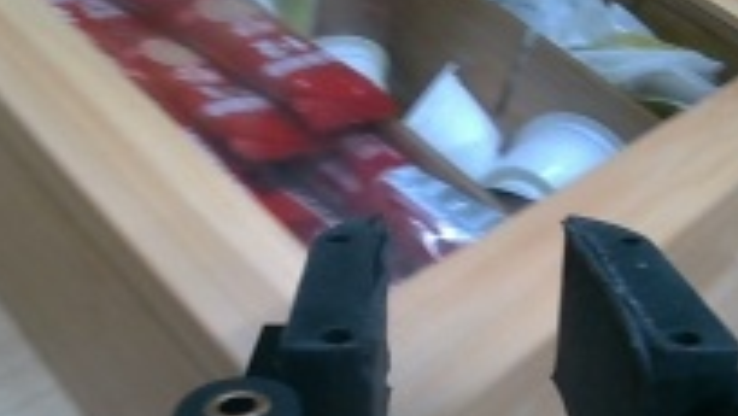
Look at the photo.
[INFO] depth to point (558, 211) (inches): 6.3
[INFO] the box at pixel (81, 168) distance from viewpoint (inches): 5.7
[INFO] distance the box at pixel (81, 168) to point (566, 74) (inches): 5.9
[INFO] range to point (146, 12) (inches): 8.3
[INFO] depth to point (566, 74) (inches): 9.4
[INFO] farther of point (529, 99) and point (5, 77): point (529, 99)
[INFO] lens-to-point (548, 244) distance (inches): 6.0
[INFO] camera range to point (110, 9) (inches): 8.4
